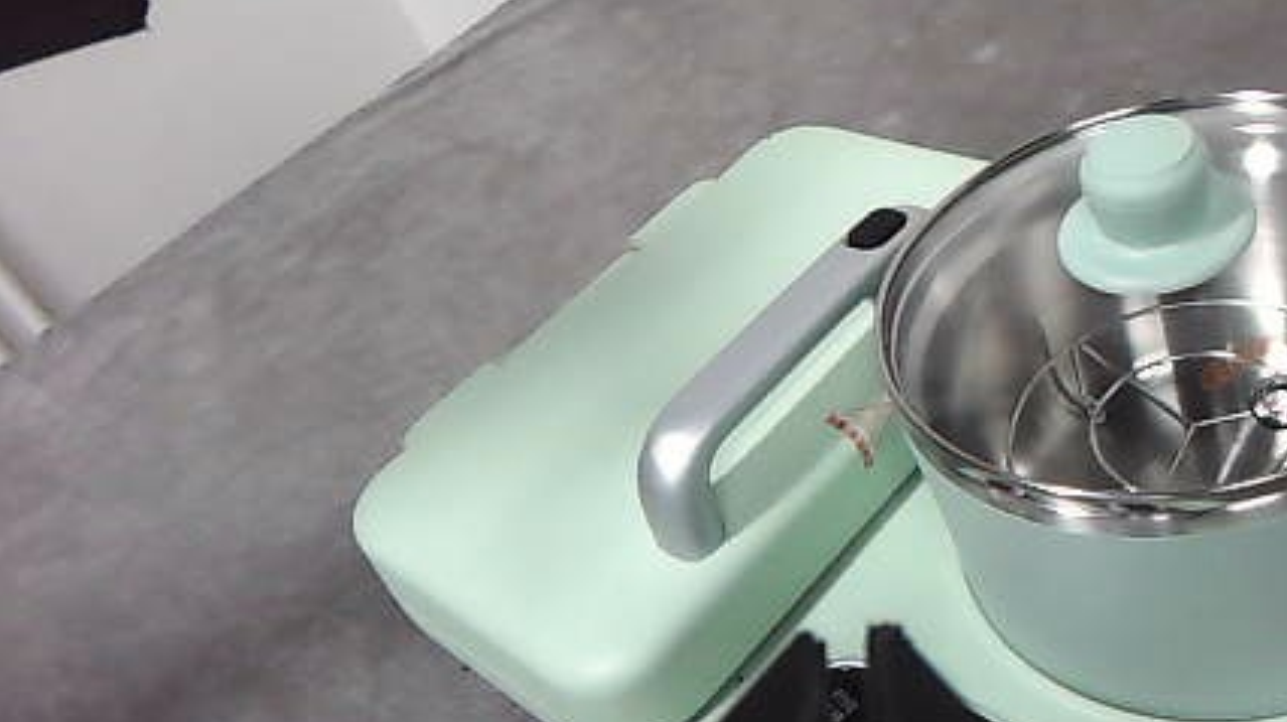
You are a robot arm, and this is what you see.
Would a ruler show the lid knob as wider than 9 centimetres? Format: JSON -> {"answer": false}
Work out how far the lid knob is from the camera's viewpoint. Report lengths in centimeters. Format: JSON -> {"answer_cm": 32.6}
